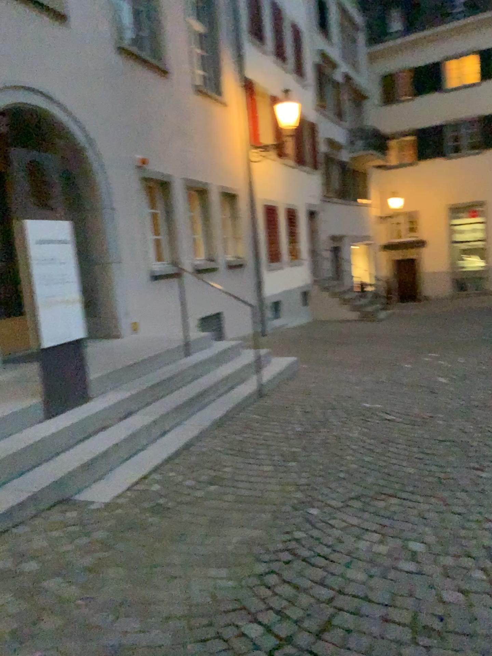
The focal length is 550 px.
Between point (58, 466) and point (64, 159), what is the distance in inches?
96.6

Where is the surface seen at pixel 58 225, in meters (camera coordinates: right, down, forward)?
(-1.46, -0.75, 4.29)

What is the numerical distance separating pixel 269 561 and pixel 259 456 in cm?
149

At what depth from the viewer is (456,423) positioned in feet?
15.5

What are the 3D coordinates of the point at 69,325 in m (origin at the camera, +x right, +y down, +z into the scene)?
(-1.37, 0.04, 4.24)

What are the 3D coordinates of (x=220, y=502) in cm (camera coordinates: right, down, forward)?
(-15, 111, 334)

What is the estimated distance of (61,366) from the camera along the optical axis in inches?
166

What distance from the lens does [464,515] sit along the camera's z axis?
3.09 m

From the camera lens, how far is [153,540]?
287 cm

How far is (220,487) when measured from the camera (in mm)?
3574

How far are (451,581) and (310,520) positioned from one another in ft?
2.76

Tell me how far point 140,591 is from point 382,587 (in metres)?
1.06

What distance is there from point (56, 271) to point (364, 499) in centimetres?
279

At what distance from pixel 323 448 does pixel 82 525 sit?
1.94 meters

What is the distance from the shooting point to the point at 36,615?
2.22m

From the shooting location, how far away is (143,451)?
13.6 ft

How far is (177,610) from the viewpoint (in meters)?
2.28

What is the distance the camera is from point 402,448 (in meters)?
4.19
